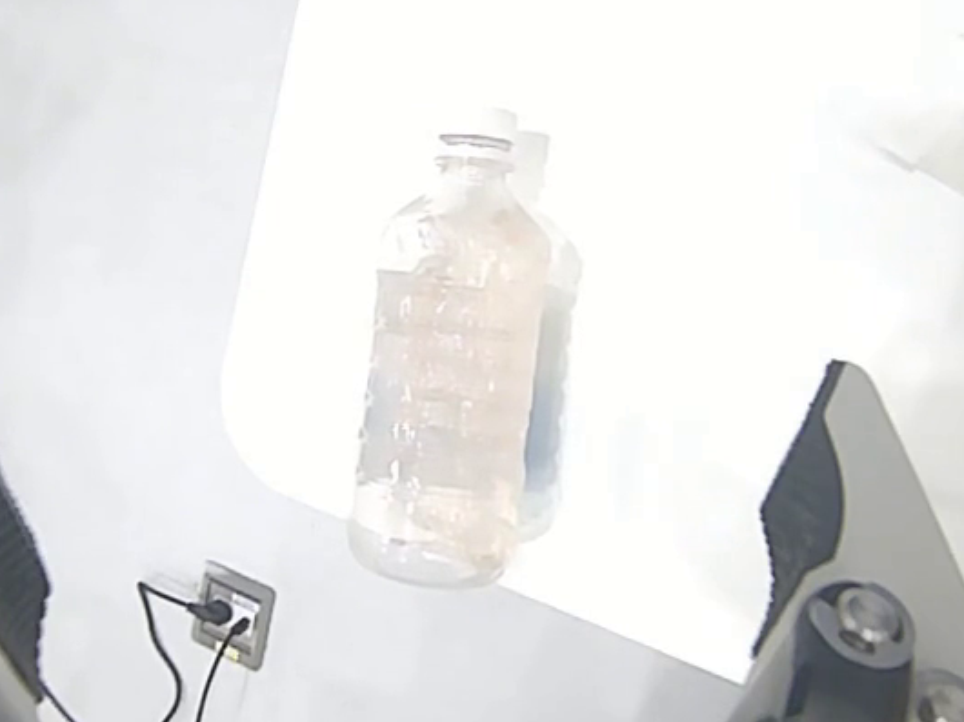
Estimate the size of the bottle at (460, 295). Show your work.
Real size ≈ 19.3 cm
Edges: (428, 584), (481, 112)
Apparent size = √((481 - 428)² + (584 - 112)²) = 475 px
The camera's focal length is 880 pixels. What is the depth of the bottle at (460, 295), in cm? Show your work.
Distance from the camera = focal length · real size / apparent size = 880 · 19.3 / 475 = 35.8 cm
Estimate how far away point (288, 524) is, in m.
1.131
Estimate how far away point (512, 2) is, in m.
0.358
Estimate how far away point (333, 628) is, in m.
1.109
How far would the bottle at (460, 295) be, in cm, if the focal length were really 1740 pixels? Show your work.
Distance from the camera = focal length · real size / apparent size = 1740 · 19.3 / 475 = 70.7 cm
